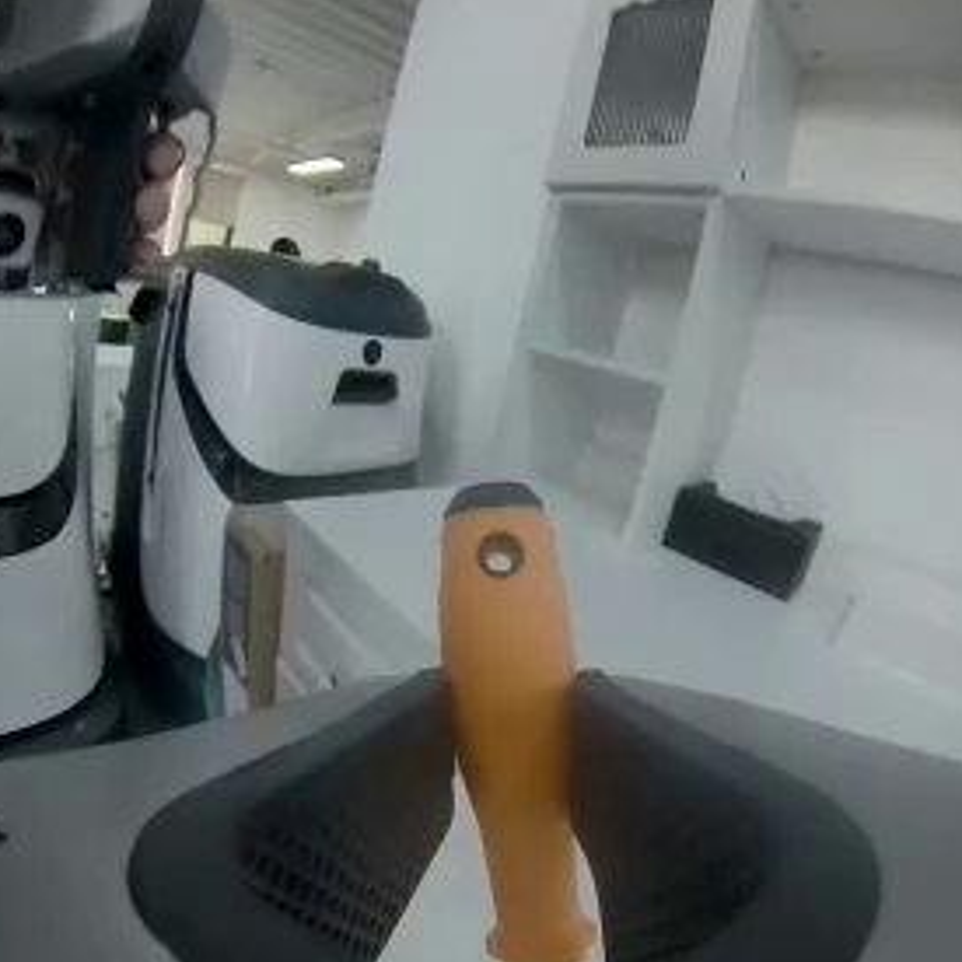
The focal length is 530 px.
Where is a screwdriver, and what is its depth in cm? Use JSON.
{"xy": [508, 641], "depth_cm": 10.2}
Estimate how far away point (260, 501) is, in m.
0.917
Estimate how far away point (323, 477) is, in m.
1.013
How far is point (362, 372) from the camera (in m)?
1.028
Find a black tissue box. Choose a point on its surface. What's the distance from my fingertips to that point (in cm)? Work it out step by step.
Where the fingertips would meet: at (497, 658), depth ≈ 10.7 cm
Black tissue box: at (757, 550), depth ≈ 68.7 cm
Forward = object depth - fingertip depth = 68.7 - 10.7 = 58.0 cm
Right of the fingertips ≈ 32.3 cm
Down from the fingertips ≈ 14.2 cm
Total distance = √(forward² + right² + down²) = √(58.0² + 32.3² + 14.2²) = 67.9 cm
